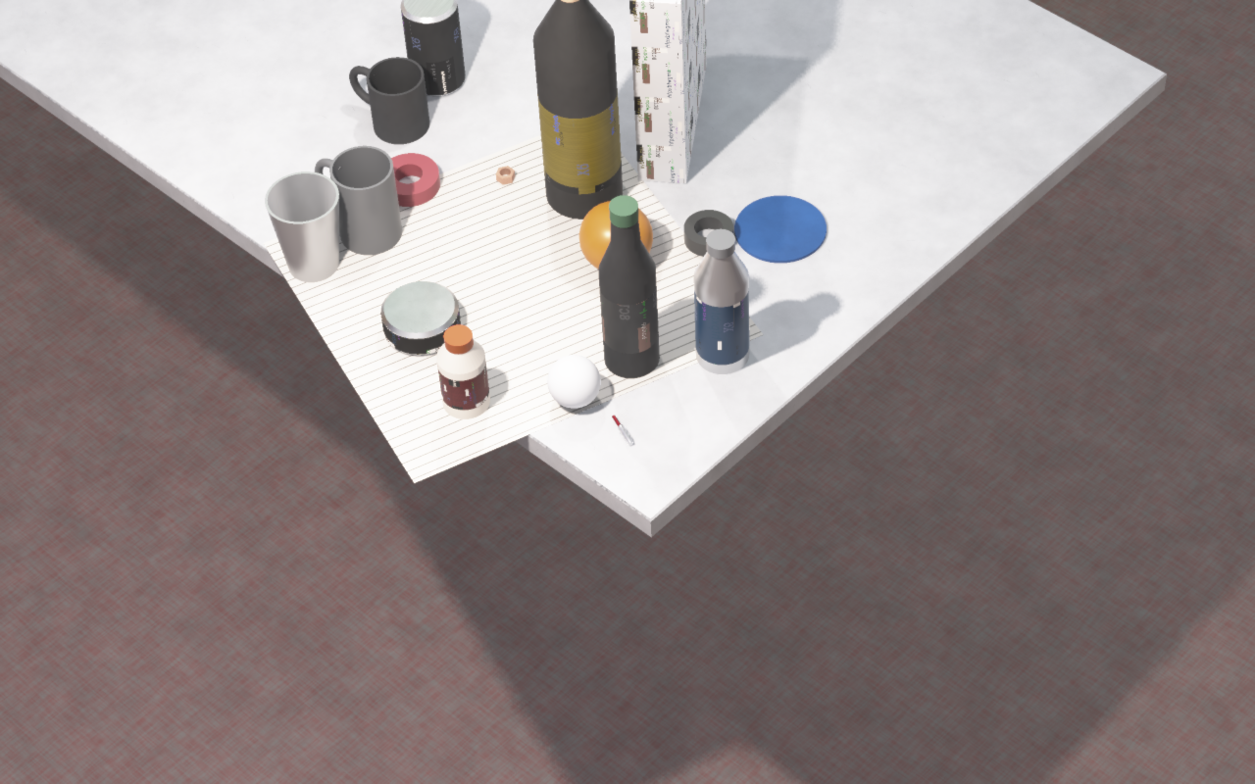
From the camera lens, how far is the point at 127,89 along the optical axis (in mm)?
3242

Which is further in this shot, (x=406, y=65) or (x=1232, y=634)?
(x=1232, y=634)

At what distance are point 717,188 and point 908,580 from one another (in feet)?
2.832

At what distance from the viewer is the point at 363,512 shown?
3859 millimetres

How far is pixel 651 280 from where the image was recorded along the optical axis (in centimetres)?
281.2

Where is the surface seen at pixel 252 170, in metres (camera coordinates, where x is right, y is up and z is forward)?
(-0.434, 0.257, 3.142)

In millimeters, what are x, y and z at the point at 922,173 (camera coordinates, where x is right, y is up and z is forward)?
(336, 249, 3096)

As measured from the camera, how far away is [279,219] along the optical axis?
2937 mm

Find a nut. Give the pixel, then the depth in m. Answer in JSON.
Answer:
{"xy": [505, 171], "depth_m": 3.117}

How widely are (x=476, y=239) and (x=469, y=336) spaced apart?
0.265 meters

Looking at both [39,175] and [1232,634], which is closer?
[1232,634]

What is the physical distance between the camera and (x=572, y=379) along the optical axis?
2.840m

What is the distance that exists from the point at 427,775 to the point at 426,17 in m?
1.034

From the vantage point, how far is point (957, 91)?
318.5cm

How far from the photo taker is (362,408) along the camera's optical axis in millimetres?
3989

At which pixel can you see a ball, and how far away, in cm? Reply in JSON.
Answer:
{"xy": [574, 381], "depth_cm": 284.0}

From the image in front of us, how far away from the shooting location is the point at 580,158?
9.828 ft

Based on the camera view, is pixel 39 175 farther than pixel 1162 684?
Yes

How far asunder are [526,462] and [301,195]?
98.5 centimetres
